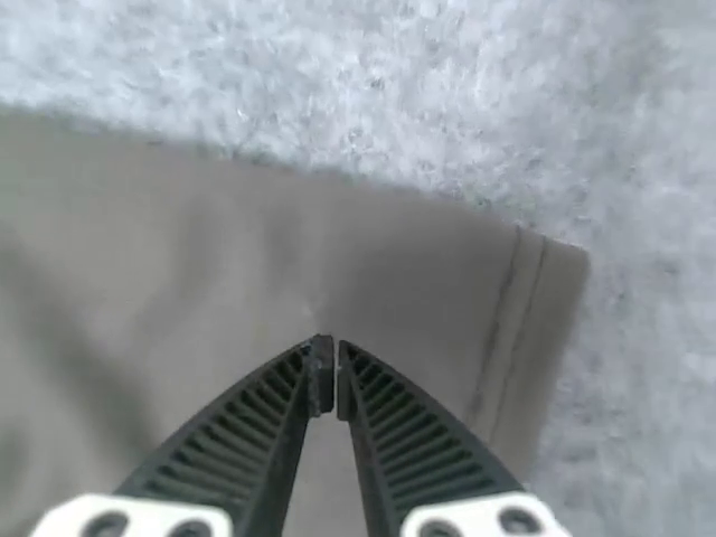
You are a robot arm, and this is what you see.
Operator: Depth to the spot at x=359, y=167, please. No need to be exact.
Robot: It's 14 cm away.
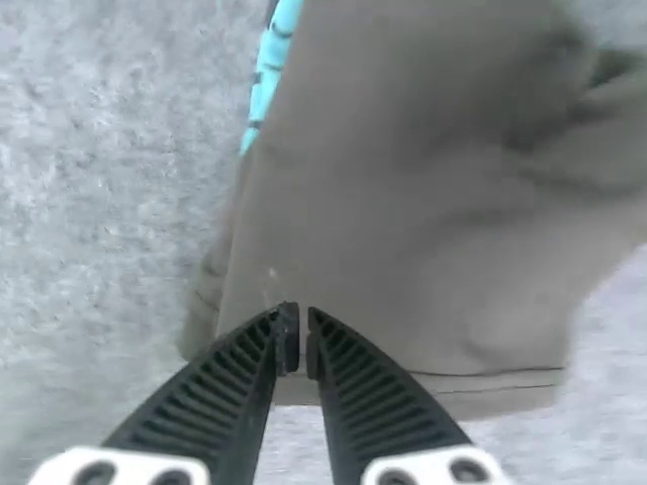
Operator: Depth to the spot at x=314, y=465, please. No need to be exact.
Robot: It's 25 cm away.
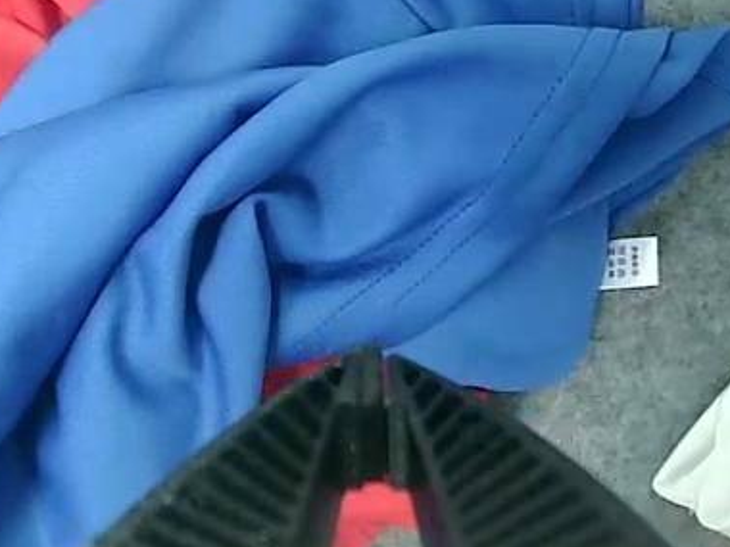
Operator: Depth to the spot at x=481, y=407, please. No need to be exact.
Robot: It's 12 cm away.
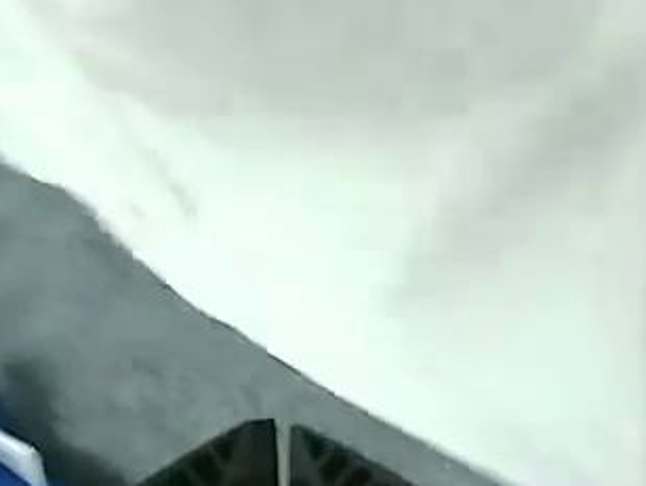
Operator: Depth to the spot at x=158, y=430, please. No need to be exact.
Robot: It's 23 cm away.
